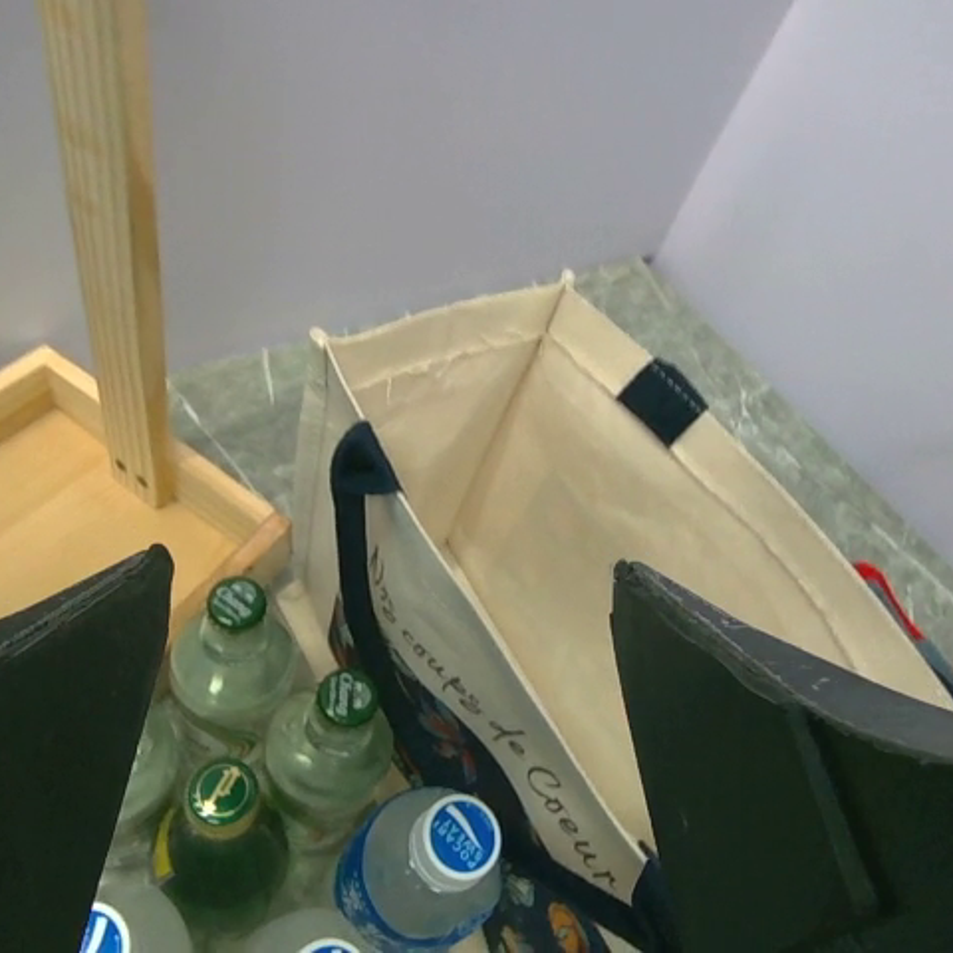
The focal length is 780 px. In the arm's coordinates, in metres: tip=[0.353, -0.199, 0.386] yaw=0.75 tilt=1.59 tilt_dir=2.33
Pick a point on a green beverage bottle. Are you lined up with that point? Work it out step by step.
Green beverage bottle: at (235, 660)
Where the gripper would land if lowered vertically: (275, 906)
Gap right in the picture ≈ -0.037 m
Gap up in the picture ≈ 0.093 m
Picture right, in the arm's axes = (cos(yaw), sin(yaw)) = (cos(0.75), sin(0.75)) = (0.732, 0.682)
Picture up, in the arm's axes = (-sin(yaw), cos(yaw)) = (-0.682, 0.732)
Move = gap right * picture right + gap up * picture up = -0.037 * (0.732, 0.682) + 0.093 * (-0.682, 0.732) = (-0.091, 0.043) m
Target = tip + move = (0.353, -0.199) + (-0.091, 0.043) = (0.262, -0.156) m
Distance to move = sqrt((-0.091)^2 + 0.043^2) = 0.101 m
Lined up (within 0.02 m)? 0.101 >= 0.02, so no
